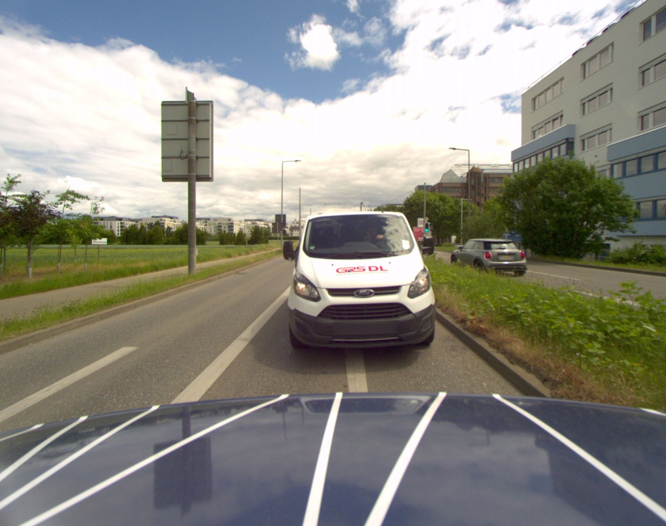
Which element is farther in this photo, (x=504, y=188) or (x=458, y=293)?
(x=504, y=188)

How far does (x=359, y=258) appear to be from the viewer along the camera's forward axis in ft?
13.7

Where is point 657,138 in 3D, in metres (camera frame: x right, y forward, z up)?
(24.37, 21.76, 9.31)

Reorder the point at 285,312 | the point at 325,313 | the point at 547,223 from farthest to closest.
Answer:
the point at 547,223
the point at 285,312
the point at 325,313

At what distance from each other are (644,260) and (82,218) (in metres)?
34.7

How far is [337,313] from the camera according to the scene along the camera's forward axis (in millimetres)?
3478

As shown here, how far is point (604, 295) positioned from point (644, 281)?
3876mm

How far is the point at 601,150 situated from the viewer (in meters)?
27.5

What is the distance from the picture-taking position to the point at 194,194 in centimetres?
1273

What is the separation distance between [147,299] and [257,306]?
9.56ft

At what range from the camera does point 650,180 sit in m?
22.5

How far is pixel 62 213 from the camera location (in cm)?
1969

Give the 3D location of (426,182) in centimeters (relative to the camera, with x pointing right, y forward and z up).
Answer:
(1425, 4572, 1237)

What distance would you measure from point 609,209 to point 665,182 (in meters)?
13.1

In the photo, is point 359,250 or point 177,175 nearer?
point 359,250

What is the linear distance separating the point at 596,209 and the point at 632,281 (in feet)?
29.4

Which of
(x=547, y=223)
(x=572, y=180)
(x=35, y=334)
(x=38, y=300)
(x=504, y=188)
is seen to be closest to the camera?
(x=35, y=334)

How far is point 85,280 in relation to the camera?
15320 mm

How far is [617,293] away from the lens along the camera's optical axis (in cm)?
832

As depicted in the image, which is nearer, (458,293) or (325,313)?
(325,313)

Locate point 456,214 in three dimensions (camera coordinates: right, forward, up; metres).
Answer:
(27.55, 66.97, 10.87)

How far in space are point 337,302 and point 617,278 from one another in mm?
12896

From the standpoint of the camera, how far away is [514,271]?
9.56 m
